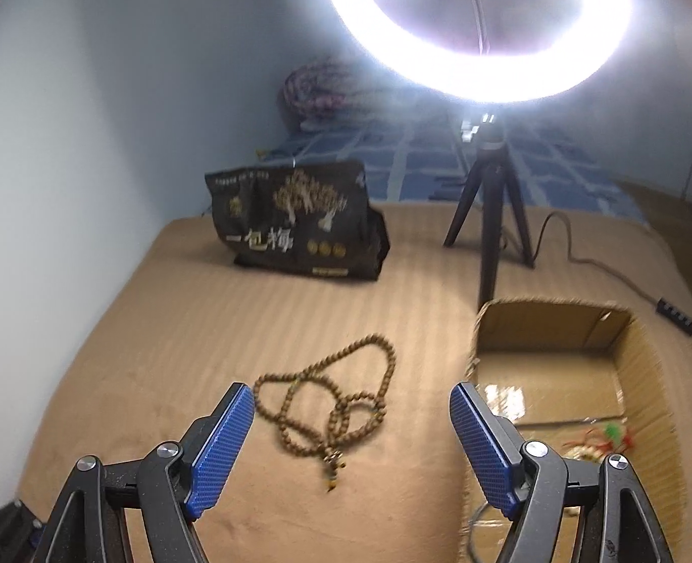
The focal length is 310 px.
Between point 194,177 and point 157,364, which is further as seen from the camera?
point 194,177

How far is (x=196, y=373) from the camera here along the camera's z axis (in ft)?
1.042

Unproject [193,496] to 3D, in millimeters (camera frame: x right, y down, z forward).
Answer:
(-40, 54, 58)

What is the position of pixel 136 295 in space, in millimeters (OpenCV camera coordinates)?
(-371, 17, 458)

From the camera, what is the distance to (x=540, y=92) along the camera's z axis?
0.612 feet

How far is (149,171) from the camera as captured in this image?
53.0 cm

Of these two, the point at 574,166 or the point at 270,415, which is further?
the point at 574,166

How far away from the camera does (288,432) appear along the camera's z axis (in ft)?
0.798

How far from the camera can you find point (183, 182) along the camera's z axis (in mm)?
633

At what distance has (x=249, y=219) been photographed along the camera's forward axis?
15.65 inches

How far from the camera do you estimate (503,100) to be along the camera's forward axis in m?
0.212

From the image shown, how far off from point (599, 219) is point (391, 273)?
0.396 metres

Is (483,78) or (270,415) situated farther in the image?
(270,415)

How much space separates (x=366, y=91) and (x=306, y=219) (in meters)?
0.774

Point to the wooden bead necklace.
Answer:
[330, 401]

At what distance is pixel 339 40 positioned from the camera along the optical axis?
2.583 feet

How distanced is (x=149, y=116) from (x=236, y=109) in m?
0.323

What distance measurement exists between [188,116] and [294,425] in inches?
28.20
